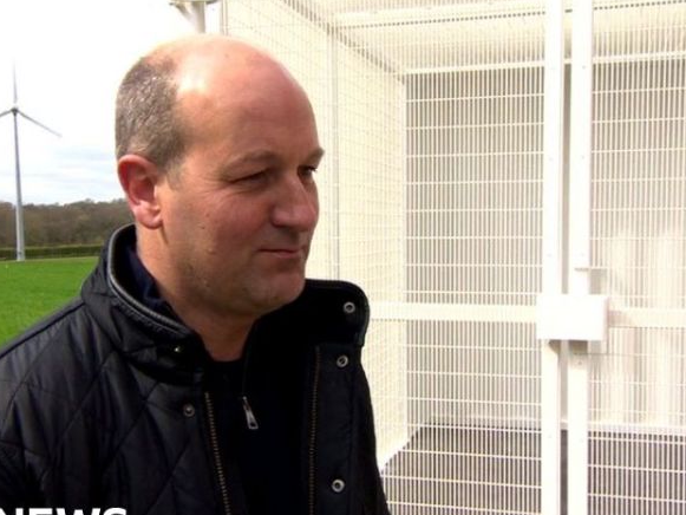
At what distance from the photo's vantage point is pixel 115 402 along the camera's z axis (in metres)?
1.03

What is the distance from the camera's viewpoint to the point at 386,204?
3522 millimetres

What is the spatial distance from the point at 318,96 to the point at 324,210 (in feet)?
1.46

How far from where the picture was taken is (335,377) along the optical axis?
1.23 meters

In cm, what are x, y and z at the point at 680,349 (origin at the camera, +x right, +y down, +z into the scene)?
(137, 37, 324)

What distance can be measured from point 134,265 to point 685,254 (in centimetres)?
277

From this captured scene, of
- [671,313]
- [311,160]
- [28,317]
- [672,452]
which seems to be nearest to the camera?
[311,160]

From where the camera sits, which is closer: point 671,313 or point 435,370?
point 671,313

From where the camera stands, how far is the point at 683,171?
9.85ft

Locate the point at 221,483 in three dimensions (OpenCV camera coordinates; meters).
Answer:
(-0.16, 0.29, 1.04)

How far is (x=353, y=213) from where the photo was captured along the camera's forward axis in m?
3.37

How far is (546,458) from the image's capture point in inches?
99.9

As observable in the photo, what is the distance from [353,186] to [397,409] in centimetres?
102

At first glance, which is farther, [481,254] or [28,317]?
[28,317]

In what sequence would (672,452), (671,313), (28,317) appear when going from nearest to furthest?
1. (671,313)
2. (672,452)
3. (28,317)

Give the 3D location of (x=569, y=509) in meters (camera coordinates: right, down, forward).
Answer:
(0.71, 0.79, 2.50)

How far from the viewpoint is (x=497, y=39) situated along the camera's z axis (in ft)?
10.2

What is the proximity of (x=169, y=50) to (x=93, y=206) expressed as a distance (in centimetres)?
3722

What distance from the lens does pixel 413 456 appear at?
3.38 meters

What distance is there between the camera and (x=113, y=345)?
3.45 ft

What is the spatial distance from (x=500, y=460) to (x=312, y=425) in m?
2.21

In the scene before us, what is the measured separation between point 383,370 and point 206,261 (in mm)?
2605
